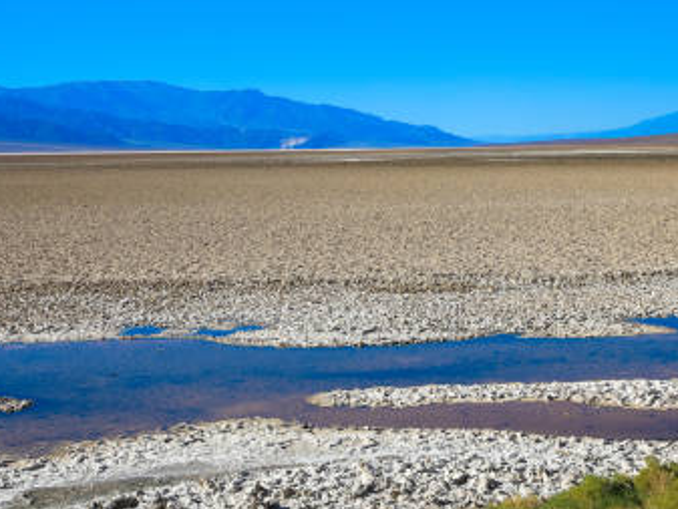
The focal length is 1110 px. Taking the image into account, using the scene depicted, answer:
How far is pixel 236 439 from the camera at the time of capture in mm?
10622

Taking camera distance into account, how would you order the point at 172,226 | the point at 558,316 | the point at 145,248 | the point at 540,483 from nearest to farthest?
the point at 540,483 < the point at 558,316 < the point at 145,248 < the point at 172,226

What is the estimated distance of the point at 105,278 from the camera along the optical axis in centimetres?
2171

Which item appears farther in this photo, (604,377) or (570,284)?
(570,284)

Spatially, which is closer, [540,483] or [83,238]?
[540,483]

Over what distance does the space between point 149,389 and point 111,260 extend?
1194cm

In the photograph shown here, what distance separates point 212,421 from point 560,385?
388cm

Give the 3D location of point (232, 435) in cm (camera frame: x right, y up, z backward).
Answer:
(-103, -175, -1079)

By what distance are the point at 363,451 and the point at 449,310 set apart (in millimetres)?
7716

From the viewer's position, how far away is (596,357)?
14181mm

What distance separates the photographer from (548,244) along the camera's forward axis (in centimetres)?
2595

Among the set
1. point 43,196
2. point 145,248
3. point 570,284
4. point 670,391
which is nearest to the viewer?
point 670,391

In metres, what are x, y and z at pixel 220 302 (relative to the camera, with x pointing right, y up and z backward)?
(-2.01, -0.82, -18.86)

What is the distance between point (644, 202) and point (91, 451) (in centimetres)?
3085

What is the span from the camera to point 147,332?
54.0 ft

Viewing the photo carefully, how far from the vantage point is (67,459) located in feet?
33.0

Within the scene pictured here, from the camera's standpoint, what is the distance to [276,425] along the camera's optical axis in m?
11.2

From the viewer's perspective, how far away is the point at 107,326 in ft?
55.4

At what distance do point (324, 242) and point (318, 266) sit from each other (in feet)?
14.8

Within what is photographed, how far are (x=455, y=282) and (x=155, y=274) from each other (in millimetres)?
6098

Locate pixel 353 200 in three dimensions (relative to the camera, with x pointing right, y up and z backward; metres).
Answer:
(0.53, 2.04, -41.65)

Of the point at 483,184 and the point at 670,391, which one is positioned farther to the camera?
the point at 483,184

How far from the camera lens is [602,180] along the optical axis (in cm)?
5156
